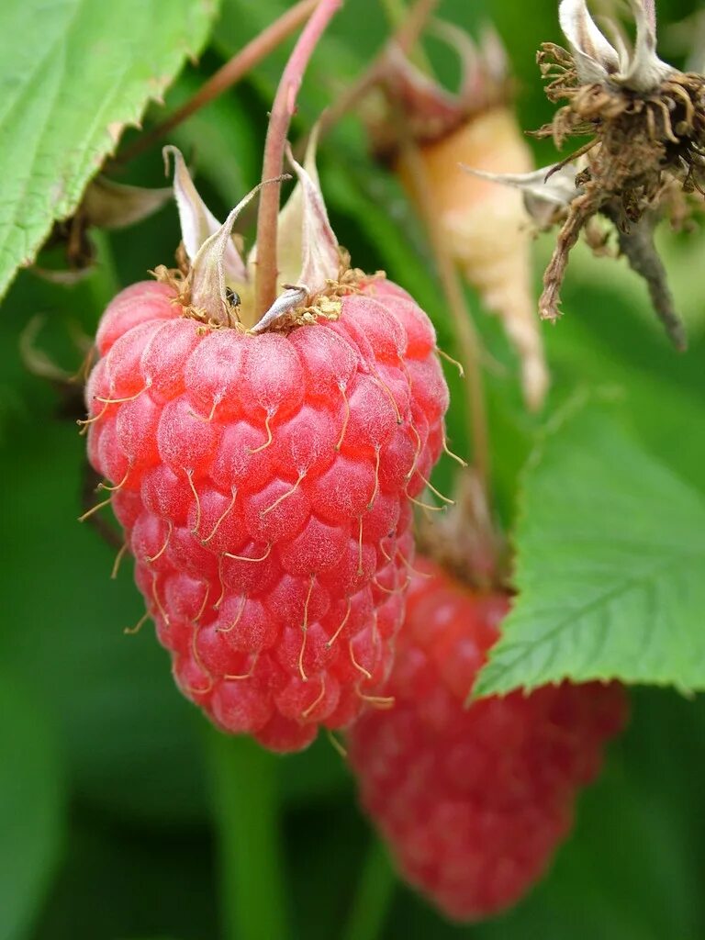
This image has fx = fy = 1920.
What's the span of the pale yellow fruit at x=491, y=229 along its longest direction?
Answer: 22 millimeters
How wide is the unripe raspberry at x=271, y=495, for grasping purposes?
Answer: 23 millimeters
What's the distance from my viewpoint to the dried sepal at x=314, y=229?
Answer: 108 millimeters
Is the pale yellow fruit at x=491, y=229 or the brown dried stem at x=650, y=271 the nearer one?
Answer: the brown dried stem
